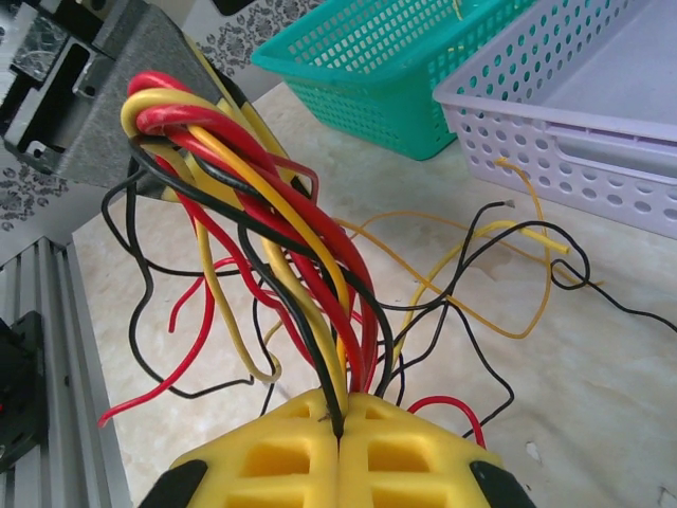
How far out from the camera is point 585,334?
8.75 inches

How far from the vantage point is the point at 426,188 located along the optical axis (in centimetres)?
35.4

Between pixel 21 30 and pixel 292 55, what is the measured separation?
1.282 ft

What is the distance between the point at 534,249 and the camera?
271 millimetres

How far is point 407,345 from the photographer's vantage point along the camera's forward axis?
26.1 cm

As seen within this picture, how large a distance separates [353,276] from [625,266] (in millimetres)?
227

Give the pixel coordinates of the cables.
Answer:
(308, 266)

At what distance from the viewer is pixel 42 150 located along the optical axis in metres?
0.131

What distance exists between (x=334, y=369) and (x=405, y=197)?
0.981ft

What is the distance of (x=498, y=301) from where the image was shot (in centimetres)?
25.7

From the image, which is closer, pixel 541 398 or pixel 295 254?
pixel 295 254

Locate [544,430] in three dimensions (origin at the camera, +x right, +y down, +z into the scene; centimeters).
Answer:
(10.0, 8.3, 20.0)

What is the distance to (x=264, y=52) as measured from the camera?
461 mm

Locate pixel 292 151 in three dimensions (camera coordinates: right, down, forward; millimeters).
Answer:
(-55, -128, 499)

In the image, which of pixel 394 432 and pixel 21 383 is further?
pixel 21 383

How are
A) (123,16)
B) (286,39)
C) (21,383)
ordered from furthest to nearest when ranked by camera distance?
(286,39)
(21,383)
(123,16)

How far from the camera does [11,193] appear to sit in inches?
23.39

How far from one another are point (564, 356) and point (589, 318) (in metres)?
0.028
